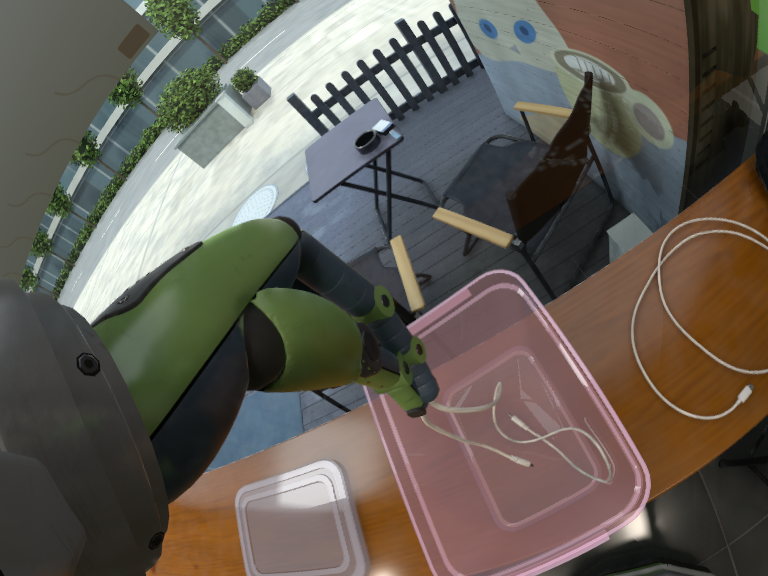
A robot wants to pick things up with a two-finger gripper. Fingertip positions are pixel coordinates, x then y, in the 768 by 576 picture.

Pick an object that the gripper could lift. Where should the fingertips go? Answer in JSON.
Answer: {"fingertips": [[546, 456], [563, 421]]}

